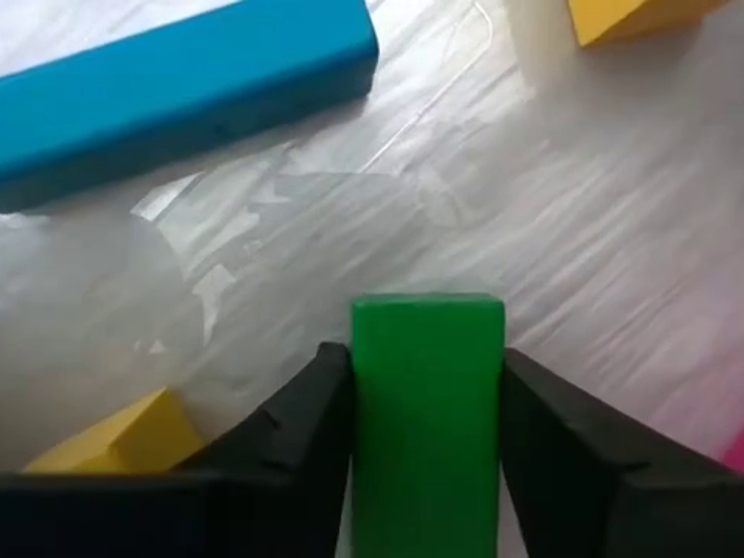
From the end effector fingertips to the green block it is 17 millimetres.
